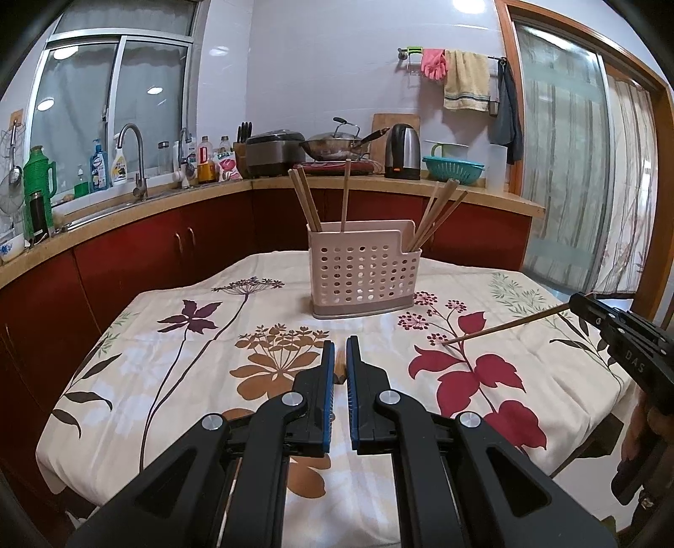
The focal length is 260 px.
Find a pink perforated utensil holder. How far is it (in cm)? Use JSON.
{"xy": [361, 271], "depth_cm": 39.5}
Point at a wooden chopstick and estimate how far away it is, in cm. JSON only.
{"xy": [434, 227], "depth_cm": 37.4}
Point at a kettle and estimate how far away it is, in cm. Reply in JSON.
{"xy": [403, 149], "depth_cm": 85.8}
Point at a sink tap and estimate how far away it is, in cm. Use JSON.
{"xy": [141, 183], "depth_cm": 87.0}
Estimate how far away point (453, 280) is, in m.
0.553
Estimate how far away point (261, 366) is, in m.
0.318
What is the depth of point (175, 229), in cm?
72.2
